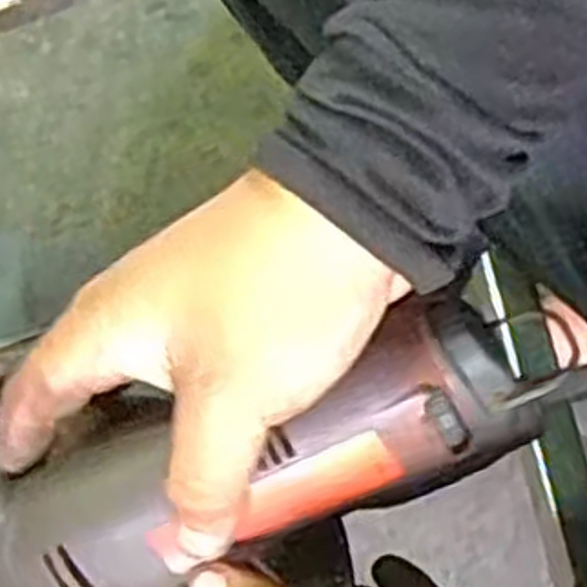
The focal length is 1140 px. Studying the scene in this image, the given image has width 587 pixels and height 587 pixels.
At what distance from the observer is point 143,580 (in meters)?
0.31

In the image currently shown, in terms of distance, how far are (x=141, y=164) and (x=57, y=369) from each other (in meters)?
0.17

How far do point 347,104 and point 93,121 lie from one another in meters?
0.21

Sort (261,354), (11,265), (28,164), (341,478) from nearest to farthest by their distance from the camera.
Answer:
(261,354), (341,478), (11,265), (28,164)

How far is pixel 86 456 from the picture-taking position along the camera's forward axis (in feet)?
1.06

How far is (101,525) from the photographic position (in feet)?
1.02

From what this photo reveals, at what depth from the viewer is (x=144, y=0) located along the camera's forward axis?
501 millimetres

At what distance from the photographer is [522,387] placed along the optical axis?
0.983 feet

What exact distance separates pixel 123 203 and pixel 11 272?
7.7 cm

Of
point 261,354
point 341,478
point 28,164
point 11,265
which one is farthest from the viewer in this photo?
point 28,164

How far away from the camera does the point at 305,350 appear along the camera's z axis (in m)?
0.28

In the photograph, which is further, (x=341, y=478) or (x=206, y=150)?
(x=206, y=150)

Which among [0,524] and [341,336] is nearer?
[341,336]

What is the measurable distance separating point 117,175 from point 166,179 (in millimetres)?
20

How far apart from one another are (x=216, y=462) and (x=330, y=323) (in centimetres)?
4.4

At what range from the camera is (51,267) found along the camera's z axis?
0.39 metres

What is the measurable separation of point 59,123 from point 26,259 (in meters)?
0.10

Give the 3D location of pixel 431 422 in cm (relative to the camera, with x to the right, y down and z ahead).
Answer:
(3.5, 3.3, 29.4)

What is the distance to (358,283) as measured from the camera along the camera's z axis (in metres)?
0.28

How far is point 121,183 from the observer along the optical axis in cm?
45.6

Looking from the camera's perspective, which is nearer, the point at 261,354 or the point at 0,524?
the point at 261,354

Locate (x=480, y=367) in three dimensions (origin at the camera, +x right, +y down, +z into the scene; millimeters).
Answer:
(48, 19, 300)

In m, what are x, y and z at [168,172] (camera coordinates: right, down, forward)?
(-0.050, -0.048, 0.458)
